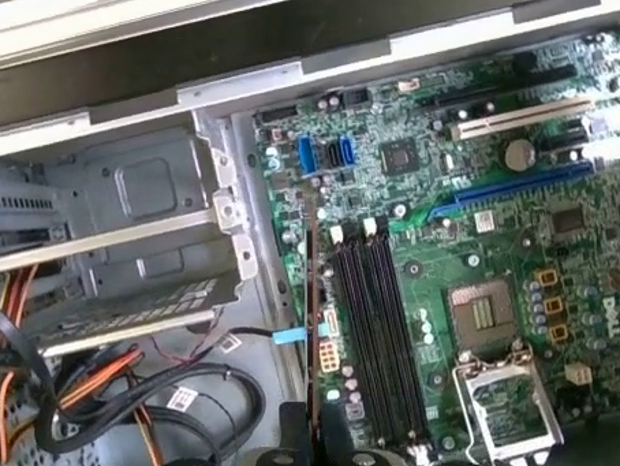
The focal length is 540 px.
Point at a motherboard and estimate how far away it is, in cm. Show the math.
Position in the image: (473, 212)
Edge pixels: (452, 65), (541, 459)
Span in pixels = √((541 − 452)² + (459 − 65)²) = 404 px
Actual span ≈ 25.3 cm
Distance = focal length × actual span / span in pixels = 540 × 25.3 / 404 = 33.8 cm
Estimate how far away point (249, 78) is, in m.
0.189
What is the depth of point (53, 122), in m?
0.190
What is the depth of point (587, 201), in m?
0.347
